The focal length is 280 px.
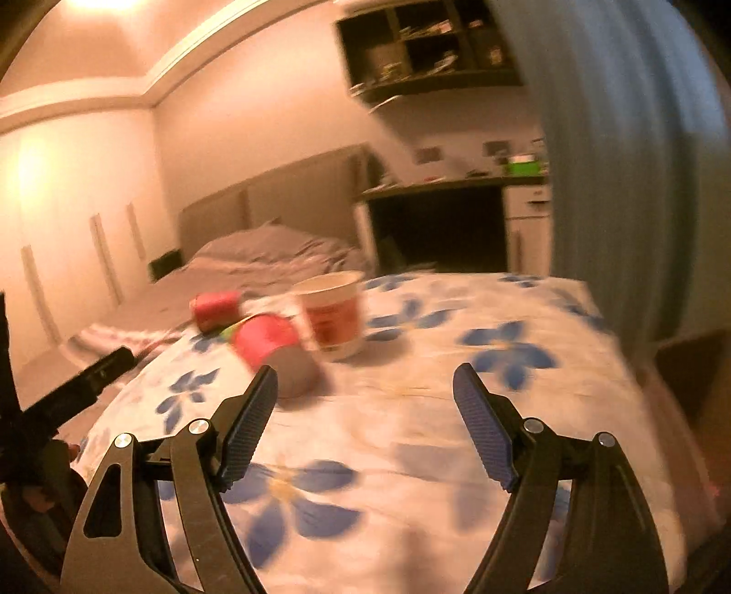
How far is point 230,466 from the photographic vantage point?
6.3cm

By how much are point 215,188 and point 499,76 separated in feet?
7.65

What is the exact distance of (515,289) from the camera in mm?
369

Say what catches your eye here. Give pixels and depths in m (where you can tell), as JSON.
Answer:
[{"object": "dark bin", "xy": [689, 370]}, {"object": "blue curtain", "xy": [616, 182]}, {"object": "tipped red cup", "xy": [273, 352], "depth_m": 0.220}, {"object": "white paper cup", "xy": [333, 313], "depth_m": 0.268}]

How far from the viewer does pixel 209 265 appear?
5.272ft

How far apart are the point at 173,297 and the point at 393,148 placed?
64.12 inches

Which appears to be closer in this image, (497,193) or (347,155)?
(497,193)

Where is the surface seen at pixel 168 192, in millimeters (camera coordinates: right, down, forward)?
(-2045, -1127, 2279)

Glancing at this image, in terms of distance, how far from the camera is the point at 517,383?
20.8 cm

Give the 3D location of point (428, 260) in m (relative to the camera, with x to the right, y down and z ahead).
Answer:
(0.377, -0.229, 1.611)

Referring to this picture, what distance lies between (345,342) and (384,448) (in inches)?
4.90

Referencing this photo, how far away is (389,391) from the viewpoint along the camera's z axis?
9.05 inches

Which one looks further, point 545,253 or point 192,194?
point 192,194

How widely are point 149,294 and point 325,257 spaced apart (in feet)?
4.28

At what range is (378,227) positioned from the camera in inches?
57.48

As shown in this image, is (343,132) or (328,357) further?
(343,132)

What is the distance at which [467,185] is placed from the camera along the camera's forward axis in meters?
1.16

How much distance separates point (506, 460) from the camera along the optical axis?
61mm
